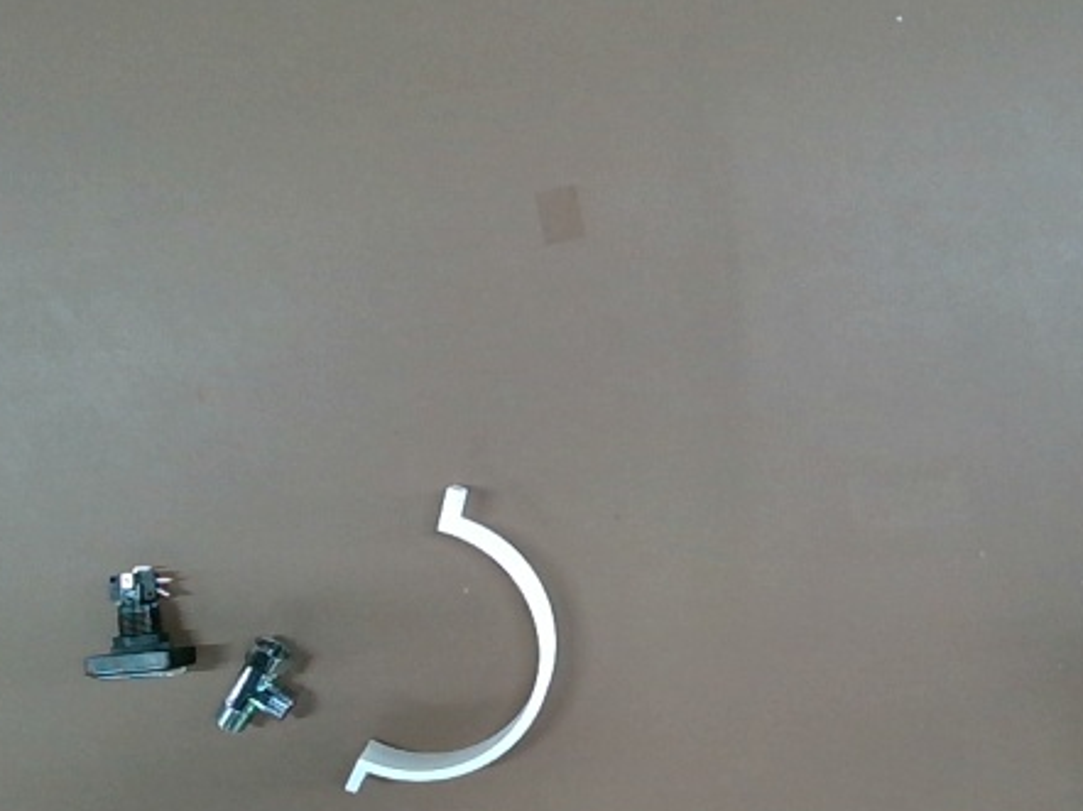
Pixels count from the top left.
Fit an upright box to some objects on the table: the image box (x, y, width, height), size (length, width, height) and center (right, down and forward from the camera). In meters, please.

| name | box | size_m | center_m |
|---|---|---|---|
| small metal fitting | [83, 566, 113, 115] | [0.062, 0.057, 0.021] | [-0.239, 0.131, 0.580] |

